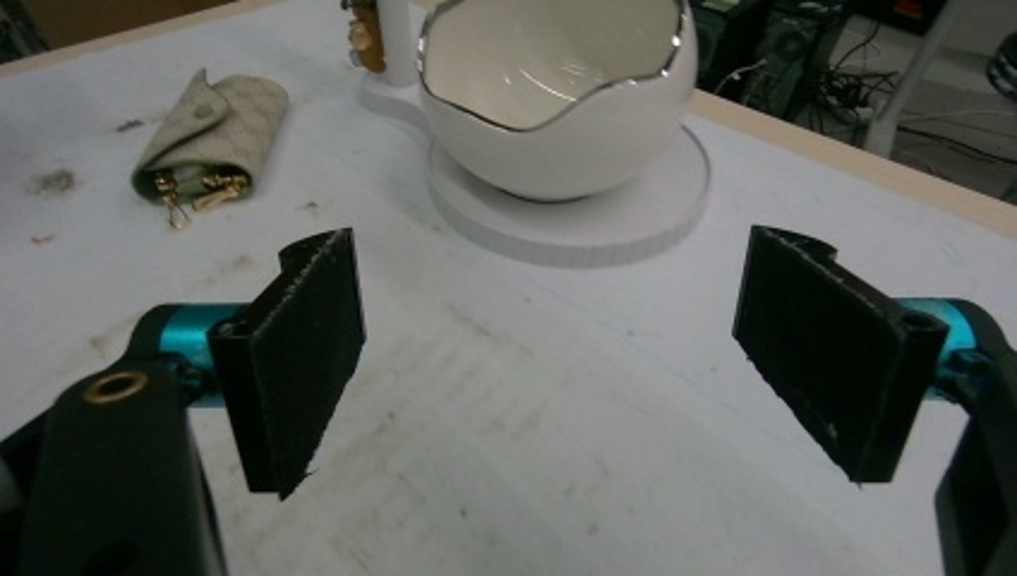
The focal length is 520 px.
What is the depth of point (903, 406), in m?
0.07
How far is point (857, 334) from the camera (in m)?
0.08
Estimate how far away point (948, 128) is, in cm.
157.3
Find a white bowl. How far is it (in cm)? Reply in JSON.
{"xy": [560, 78], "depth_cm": 30.2}
